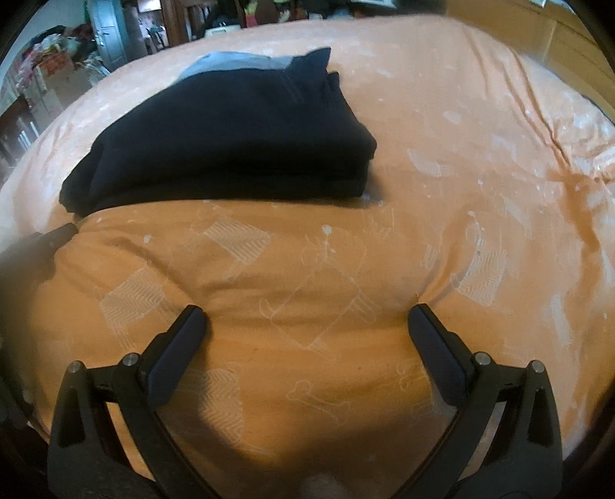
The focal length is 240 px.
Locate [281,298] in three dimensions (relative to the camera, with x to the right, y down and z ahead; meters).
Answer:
(-0.012, 0.027, 0.135)

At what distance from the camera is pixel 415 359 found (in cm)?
12.0

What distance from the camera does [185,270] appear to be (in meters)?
0.140

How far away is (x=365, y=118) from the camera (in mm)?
213

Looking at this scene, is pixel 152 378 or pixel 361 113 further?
pixel 361 113

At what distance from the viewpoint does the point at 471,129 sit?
0.209 m

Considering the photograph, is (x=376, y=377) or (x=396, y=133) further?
(x=396, y=133)

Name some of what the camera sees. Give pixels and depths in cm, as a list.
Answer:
- bedspread (481, 161): 18.3 cm

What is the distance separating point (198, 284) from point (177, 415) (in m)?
0.087

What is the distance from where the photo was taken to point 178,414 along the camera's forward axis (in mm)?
102

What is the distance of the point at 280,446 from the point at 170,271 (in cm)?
12.9

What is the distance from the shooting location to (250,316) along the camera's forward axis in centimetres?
13.3

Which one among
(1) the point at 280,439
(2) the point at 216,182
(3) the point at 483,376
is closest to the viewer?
(3) the point at 483,376

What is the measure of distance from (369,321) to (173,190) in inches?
6.73

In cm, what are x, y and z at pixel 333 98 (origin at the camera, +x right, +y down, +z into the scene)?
(3.1, -15.2, 19.9)

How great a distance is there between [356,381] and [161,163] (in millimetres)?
208

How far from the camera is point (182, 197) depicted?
164mm

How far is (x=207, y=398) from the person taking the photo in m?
0.110
